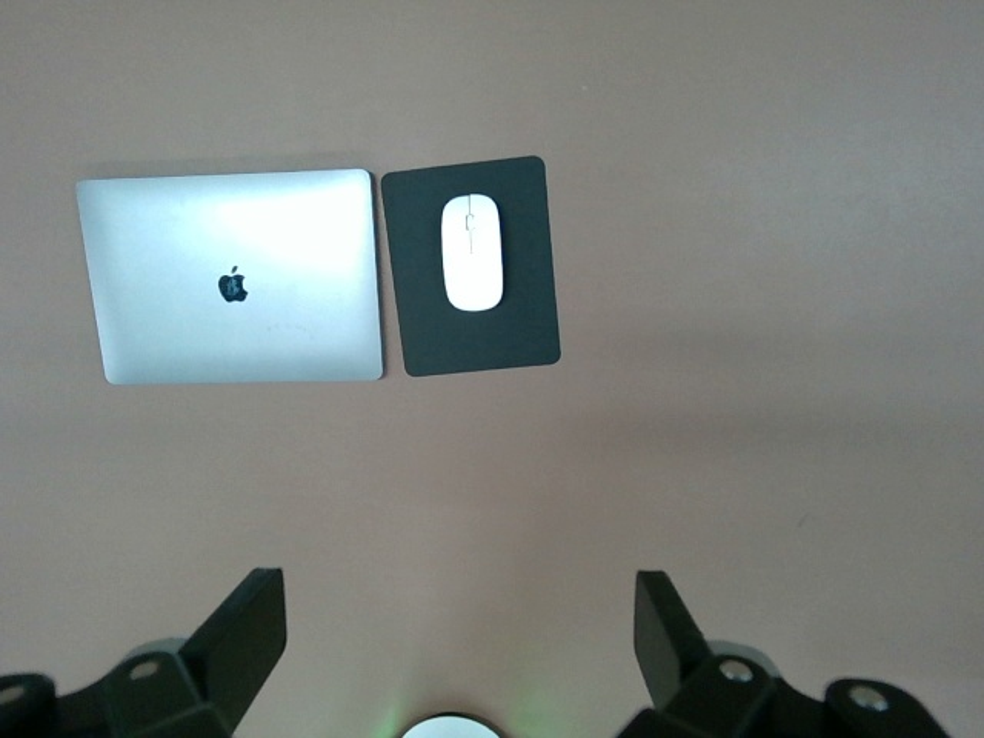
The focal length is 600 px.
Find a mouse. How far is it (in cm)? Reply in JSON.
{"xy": [469, 219], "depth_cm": 59.0}
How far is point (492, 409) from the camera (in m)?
0.631
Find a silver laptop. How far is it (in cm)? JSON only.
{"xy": [231, 277], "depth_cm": 60.9}
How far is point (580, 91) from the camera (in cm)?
57.0
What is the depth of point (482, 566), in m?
0.665
